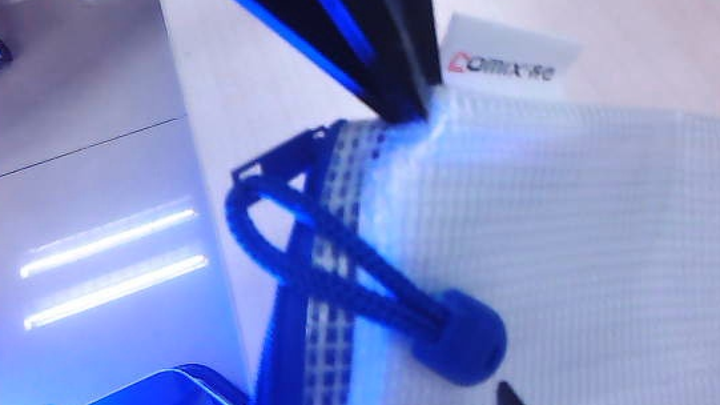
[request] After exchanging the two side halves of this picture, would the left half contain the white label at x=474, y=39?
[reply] yes
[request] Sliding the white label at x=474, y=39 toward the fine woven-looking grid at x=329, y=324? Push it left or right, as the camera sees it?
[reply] left
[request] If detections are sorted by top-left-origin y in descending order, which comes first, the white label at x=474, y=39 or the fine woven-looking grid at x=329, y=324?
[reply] the fine woven-looking grid
